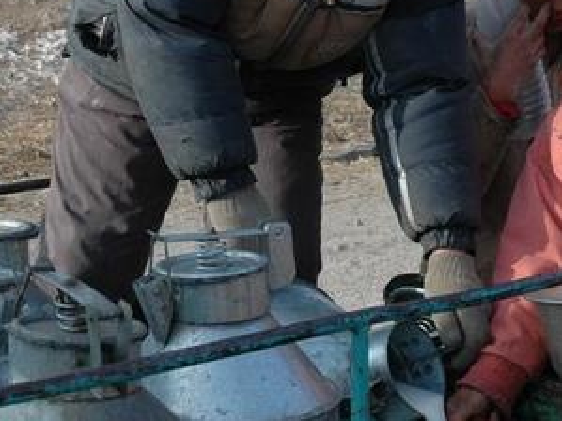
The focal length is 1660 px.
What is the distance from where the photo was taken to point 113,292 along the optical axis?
3.84 metres

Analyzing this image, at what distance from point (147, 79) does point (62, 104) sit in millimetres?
851

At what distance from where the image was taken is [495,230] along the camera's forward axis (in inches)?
150

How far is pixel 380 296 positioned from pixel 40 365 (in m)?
4.64

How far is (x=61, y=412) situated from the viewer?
223 centimetres

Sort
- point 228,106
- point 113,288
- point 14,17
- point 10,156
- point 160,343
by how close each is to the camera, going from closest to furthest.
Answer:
1. point 160,343
2. point 228,106
3. point 113,288
4. point 10,156
5. point 14,17

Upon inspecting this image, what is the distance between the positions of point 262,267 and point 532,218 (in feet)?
2.00

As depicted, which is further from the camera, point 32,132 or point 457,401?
point 32,132

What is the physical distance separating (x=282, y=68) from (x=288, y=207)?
1.72ft

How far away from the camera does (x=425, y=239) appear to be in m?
3.17

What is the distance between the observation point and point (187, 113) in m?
3.02

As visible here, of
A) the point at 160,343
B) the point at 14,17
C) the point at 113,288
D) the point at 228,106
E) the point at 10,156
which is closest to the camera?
the point at 160,343

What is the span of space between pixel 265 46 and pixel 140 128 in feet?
1.61

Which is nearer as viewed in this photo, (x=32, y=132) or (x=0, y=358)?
(x=0, y=358)

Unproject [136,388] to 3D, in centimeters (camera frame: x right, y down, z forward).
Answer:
(-20, 25, 230)

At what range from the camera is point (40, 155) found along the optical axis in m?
9.72

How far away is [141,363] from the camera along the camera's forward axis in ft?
6.80

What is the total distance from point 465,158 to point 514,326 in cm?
44

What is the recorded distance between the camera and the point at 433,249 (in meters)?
3.16

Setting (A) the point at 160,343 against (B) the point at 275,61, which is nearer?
(A) the point at 160,343

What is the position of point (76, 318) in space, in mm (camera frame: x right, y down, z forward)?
(-284, 150, 2308)

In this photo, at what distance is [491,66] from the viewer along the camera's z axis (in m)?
3.62

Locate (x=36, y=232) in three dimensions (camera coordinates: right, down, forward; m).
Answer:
(-0.47, 0.04, 3.18)
